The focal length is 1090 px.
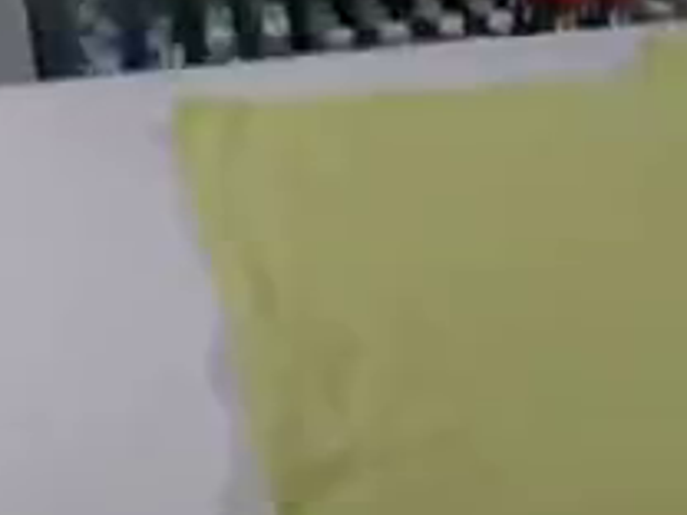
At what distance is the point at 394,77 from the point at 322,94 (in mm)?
48

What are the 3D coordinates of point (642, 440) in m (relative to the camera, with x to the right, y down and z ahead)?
(0.090, 0.056, 0.333)

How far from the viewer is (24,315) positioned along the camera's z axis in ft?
1.320

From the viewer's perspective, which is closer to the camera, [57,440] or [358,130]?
[57,440]

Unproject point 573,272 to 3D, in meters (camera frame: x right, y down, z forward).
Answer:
(0.087, 0.007, 0.427)

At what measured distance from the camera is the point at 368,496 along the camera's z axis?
30.7cm

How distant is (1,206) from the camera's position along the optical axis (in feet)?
1.596

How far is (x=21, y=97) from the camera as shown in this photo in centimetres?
60.9

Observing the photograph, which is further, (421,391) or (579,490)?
(421,391)

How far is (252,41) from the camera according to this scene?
4.595 ft

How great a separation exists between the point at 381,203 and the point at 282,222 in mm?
47

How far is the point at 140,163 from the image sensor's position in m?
0.526

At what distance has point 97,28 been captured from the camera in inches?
57.85

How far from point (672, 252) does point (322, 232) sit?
14.0 centimetres

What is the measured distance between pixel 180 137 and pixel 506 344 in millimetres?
234

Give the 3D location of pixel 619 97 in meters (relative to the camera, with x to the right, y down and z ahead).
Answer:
(0.142, -0.082, 0.595)

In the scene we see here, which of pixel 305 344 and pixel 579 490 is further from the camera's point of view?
pixel 305 344

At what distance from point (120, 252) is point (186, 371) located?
97 mm

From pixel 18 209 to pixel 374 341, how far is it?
19.2cm

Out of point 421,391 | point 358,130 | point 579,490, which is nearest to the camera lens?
point 579,490

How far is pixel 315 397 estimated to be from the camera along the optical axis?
350 mm

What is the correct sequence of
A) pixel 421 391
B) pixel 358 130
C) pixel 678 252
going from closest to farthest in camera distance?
pixel 421 391, pixel 678 252, pixel 358 130

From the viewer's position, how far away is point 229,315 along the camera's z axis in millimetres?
399
